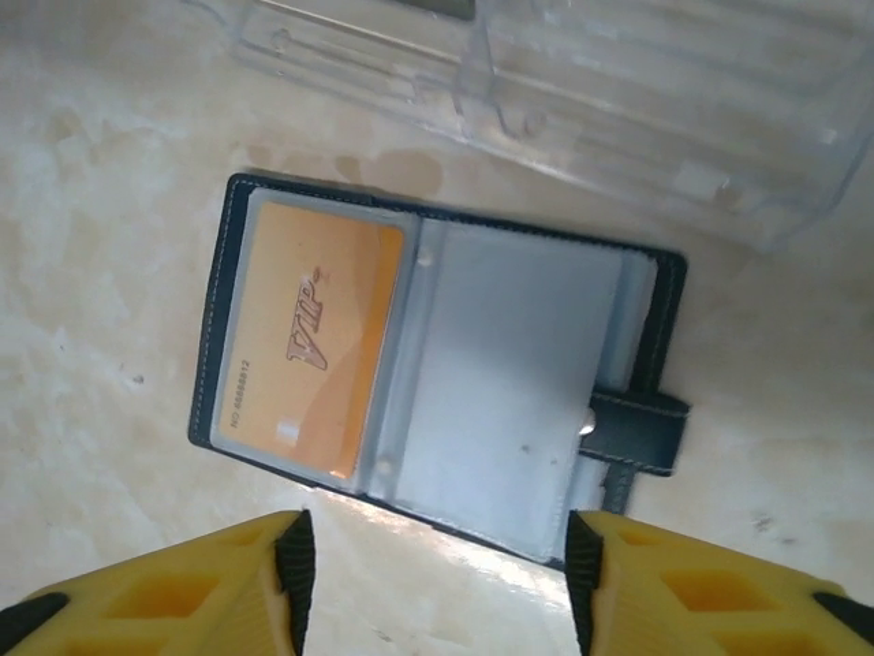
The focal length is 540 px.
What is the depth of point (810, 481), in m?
0.153
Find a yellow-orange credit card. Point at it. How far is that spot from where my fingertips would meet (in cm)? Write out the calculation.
Where the fingertips would meet: pixel (440, 536), depth: about 9.3 cm
Yellow-orange credit card: pixel (322, 269), depth: about 18.0 cm
Ahead = object depth - fingertip depth = 18.0 - 9.3 = 8.7 cm
Right of the fingertips: about -3.9 cm
Down from the fingertips: about -5.7 cm
Straight-line distance = sqrt(ahead^2 + right^2 + down^2) = sqrt(8.7^2 + (-3.9)^2 + (-5.7)^2) = 11.1 cm
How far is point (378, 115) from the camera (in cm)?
18.4
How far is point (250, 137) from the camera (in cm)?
19.8
